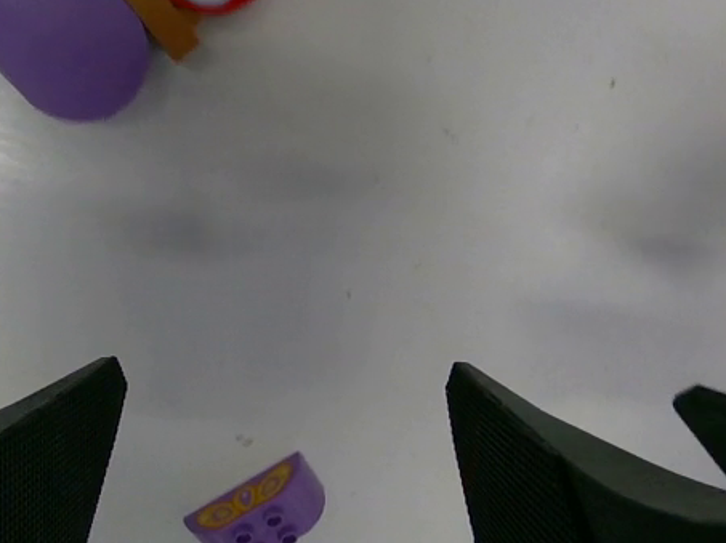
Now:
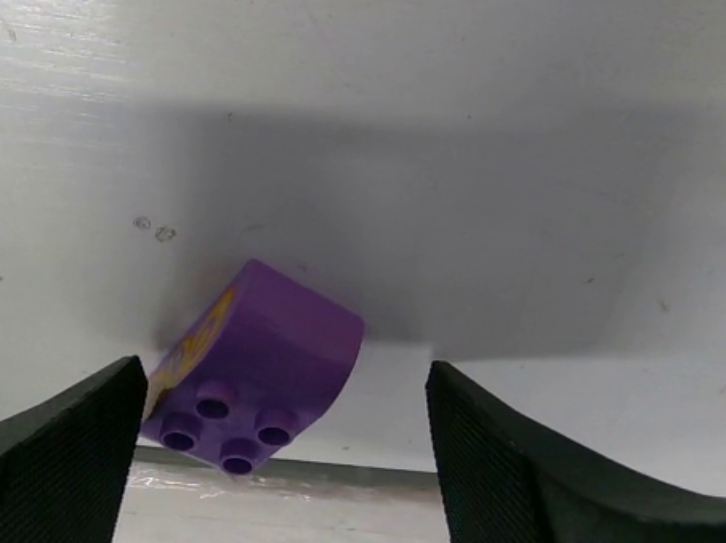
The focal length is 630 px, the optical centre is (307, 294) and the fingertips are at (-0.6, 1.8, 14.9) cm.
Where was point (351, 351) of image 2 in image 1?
[325, 492]
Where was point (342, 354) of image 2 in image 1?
[322, 495]
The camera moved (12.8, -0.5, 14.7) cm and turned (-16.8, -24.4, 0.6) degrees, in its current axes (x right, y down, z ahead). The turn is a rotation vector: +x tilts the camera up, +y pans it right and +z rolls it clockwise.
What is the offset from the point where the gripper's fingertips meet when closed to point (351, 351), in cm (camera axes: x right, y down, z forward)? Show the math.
Match in image 1: (325, 492)
Lens distortion: small
Corrected for the turn = (325, 492) rotated by (16.8, 24.4, -0.6) degrees = (610, 307)
Shift in x = 610 - 351 = 259 px
Pixels from centre = 610 - 307 = 303 px
Depth = (focal length * move right - pixels from centre * move ahead) / shift = (630 * 12.8 - 303 * 14.7) / 259 = (8064 - 4454.1) / 259 = 3609.9 / 259 = 13.9 cm
Right of the camera = (x - centre x) * depth / focal length = (351 - 307) * 13.9 / 630 = 1.0 cm
Down from the camera = (y - centre y) * depth / focal length = (351 - 294) * 13.9 / 630 = 1.3 cm
Offset = (right, down, depth) - fingertips = (1.0, 1.3, 13.9) - (-0.6, 1.8, 14.9) = (1.6, -0.5, -1.0) cm
Between the fingers? maybe
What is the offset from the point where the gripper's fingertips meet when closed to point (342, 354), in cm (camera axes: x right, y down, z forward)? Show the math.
Match in image 1: (322, 495)
Lens distortion: small
Corrected for the turn = (322, 495) rotated by (16.8, 24.4, -0.6) degrees = (606, 310)
Shift in x = 606 - 342 = 264 px
Pixels from centre = 606 - 307 = 299 px
Depth = (focal length * move right - pixels from centre * move ahead) / shift = (630 * 12.8 - 299 * 14.7) / 264 = (8064 - 4395.3) / 264 = 3668.7 / 264 = 13.9 cm
Right of the camera = (x - centre x) * depth / focal length = (342 - 307) * 13.9 / 630 = 0.8 cm
Down from the camera = (y - centre y) * depth / focal length = (354 - 294) * 13.9 / 630 = 1.3 cm
Offset = (right, down, depth) - fingertips = (0.8, 1.3, 13.9) - (-0.6, 1.8, 14.9) = (1.4, -0.5, -1.0) cm
Between the fingers? maybe
